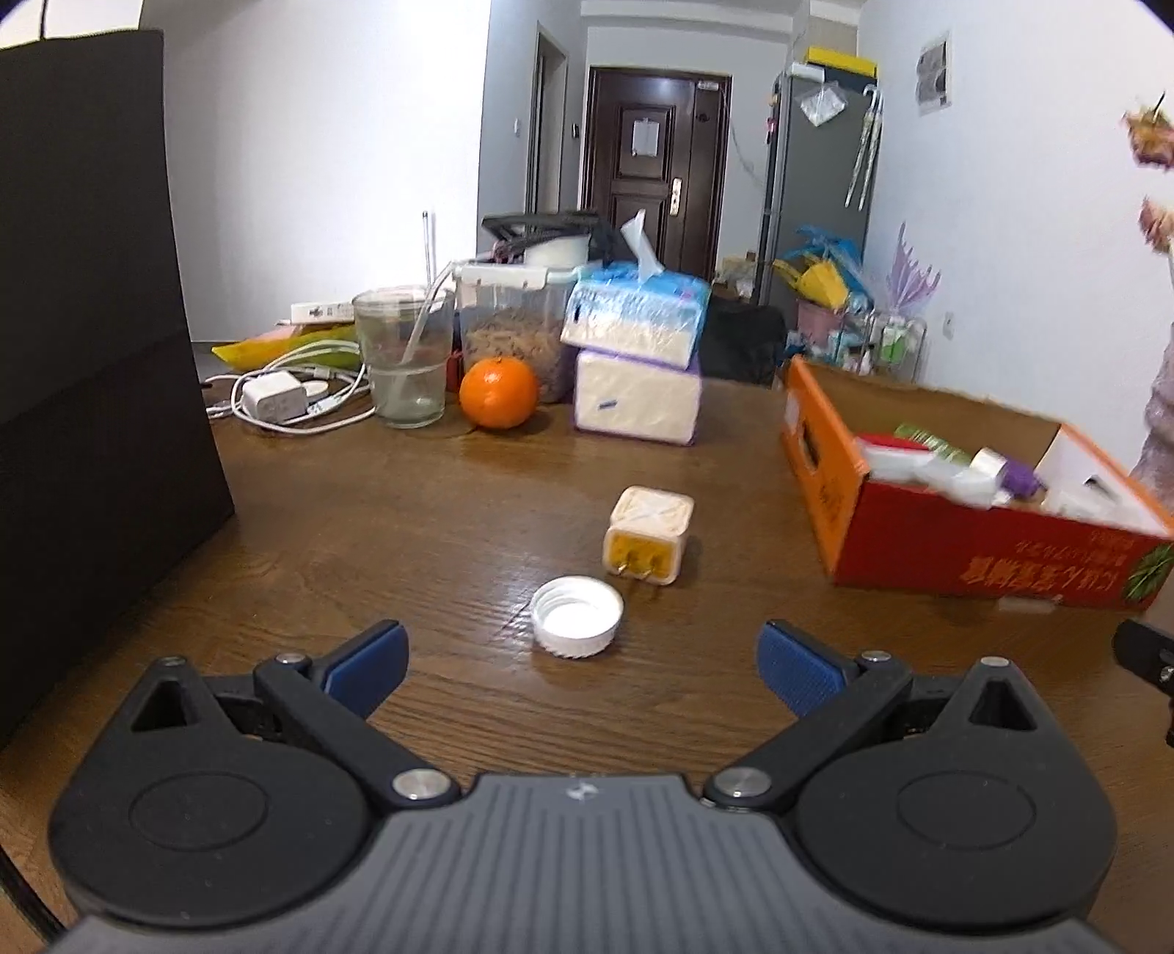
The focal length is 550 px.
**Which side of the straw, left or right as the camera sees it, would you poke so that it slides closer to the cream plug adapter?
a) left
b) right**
a) left

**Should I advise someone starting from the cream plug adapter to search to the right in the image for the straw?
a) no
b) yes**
a) no

